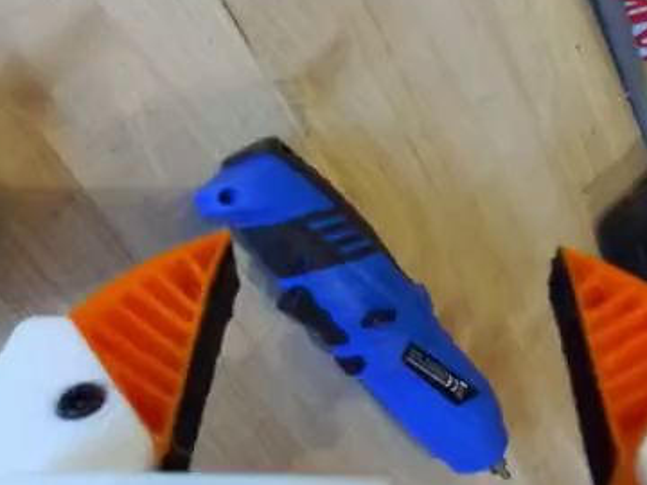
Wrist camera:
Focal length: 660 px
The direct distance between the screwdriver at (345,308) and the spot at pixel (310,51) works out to 12 cm.
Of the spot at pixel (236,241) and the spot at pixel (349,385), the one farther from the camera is the spot at pixel (349,385).
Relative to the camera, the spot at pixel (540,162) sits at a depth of 38 cm.
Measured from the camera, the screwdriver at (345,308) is 28 cm away.
